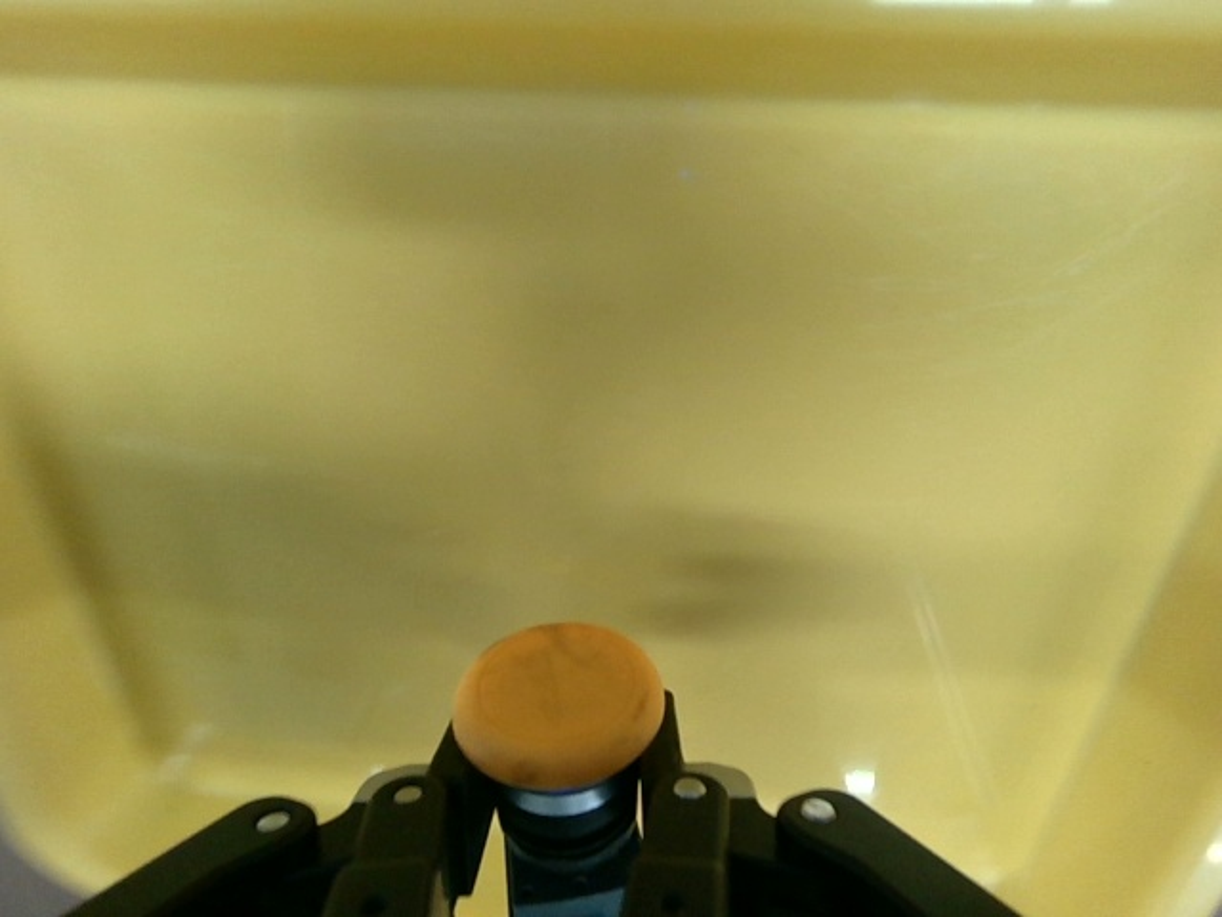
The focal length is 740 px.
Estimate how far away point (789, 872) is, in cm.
10.4
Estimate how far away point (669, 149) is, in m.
0.141
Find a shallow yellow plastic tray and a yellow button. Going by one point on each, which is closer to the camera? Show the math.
Shallow yellow plastic tray: pixel (770, 339), depth ~ 15.7 cm
Yellow button: pixel (562, 702), depth ~ 13.4 cm
Comparison: 13.4 < 15.7
Closer to the camera: yellow button
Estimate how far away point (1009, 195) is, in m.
0.138
